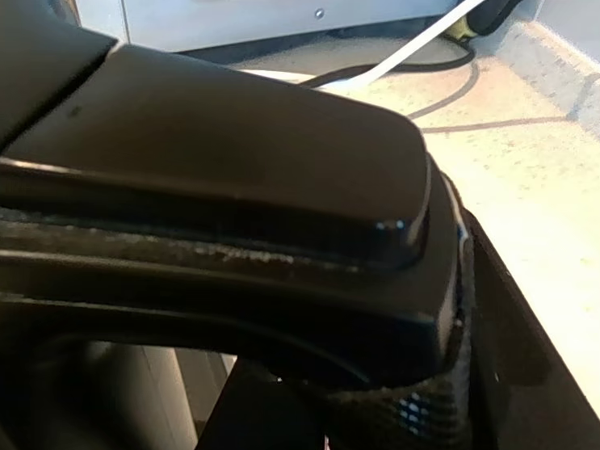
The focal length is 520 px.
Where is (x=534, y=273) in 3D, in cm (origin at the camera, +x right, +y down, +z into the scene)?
(15.0, 3.1, 31.9)

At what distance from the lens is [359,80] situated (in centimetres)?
37.4

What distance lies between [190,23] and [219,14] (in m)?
0.02

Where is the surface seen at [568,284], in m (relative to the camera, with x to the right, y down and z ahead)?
(0.170, 0.038, 0.315)

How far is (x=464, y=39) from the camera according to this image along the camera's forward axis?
505mm

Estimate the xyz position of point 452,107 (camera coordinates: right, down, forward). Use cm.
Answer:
(13.0, -10.0, 43.5)

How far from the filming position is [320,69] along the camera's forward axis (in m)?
0.46

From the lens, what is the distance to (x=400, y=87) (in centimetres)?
45.0

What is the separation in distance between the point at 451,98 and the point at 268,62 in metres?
0.16

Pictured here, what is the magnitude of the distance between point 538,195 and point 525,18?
19.7 cm

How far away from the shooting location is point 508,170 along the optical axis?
0.39 m

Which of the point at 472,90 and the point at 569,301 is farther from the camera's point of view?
the point at 472,90

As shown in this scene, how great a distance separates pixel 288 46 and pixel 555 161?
250 mm

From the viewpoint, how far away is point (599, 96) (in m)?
0.41

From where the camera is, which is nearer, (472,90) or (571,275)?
(571,275)

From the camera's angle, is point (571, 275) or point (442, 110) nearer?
point (571, 275)

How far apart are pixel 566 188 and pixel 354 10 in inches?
9.32

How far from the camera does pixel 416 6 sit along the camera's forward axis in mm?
484

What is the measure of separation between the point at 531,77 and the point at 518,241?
0.673ft

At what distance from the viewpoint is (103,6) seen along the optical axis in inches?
14.40

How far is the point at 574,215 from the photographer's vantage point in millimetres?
358
